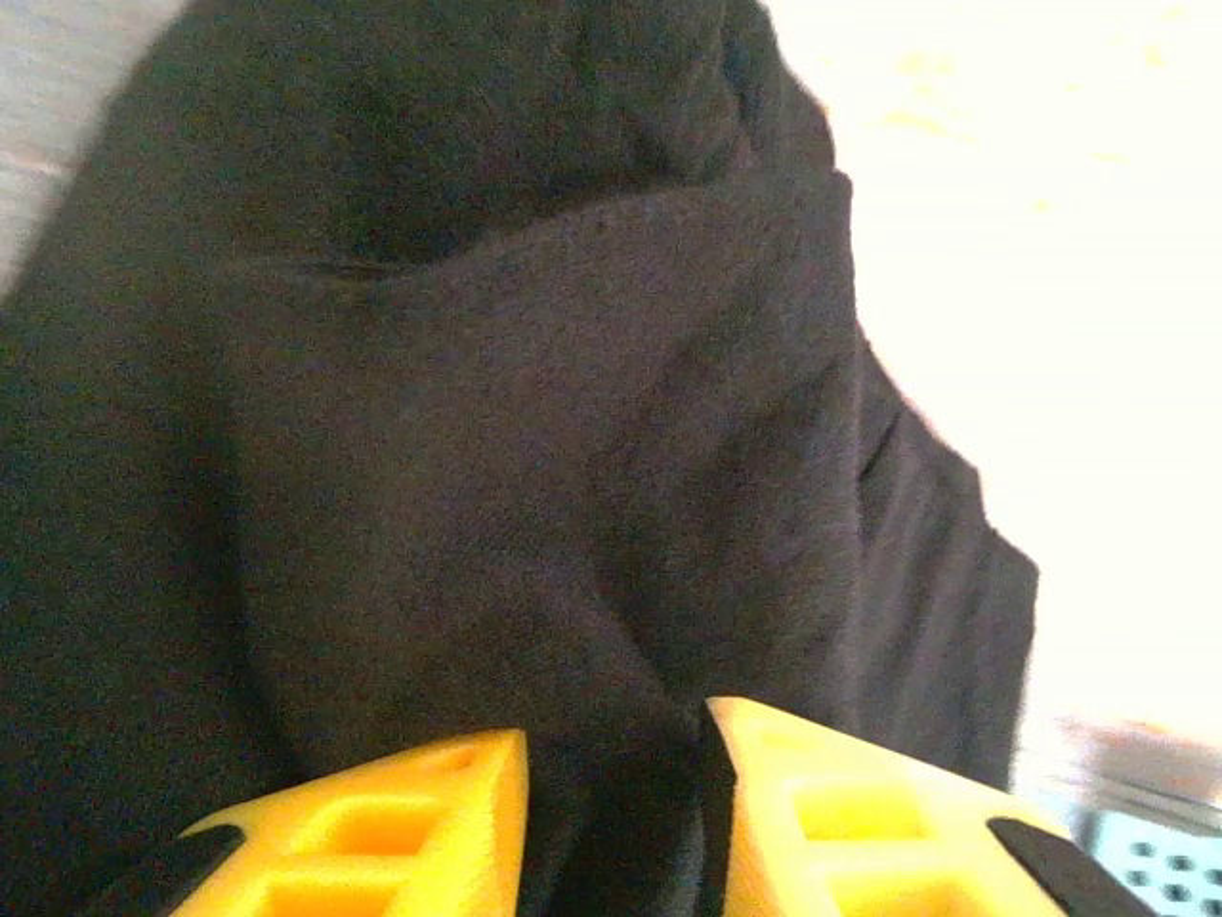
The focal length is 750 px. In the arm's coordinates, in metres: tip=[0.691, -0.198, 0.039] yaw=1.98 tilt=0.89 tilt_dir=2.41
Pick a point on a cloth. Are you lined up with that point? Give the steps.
Cloth: at (451, 400)
Going straight down, the gripper lands at: (611, 738)
Error right in the image ≈ -0.015 m
Error up in the image ≈ 0.043 m
Image right, in the arm's axes = (cos(yaw), sin(yaw)) = (cos(1.98), sin(1.98)) = (-0.398, 0.917)
Image up, in the arm's axes = (-sin(yaw), cos(yaw)) = (-0.917, -0.398)
Move = error right × image right + error up × image up = -0.015 × (-0.398, 0.917) + 0.043 × (-0.917, -0.398) = (-0.033, -0.031) m
Target = tip + move = (0.691, -0.198) + (-0.033, -0.031) = (0.658, -0.229) m
Distance to move = √((-0.033)² + (-0.031)²) = 0.045 m
Lined up (within 0.02 m)? 0.045 ≥ 0.02, so no
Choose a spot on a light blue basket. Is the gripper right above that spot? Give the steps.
Light blue basket: at (1169, 868)
Going straight down, the gripper lands at: (611, 738)
Error right in the image ≈ 0.391 m
Error up in the image ≈ -0.214 m
Image right, in the arm's axes = (cos(yaw), sin(yaw)) = (cos(1.98), sin(1.98)) = (-0.398, 0.917)
Image up, in the arm's axes = (-sin(yaw), cos(yaw)) = (-0.917, -0.398)
Move = error right × image right + error up × image up = 0.391 × (-0.398, 0.917) + (-0.214) × (-0.917, -0.398) = (0.041, 0.444) m
Target = tip + move = (0.691, -0.198) + (0.041, 0.444) = (0.732, 0.246) m
Distance to move = √(0.041² + 0.444²) = 0.446 m
Lined up (within 0.02 m)? 0.446 ≥ 0.02, so no
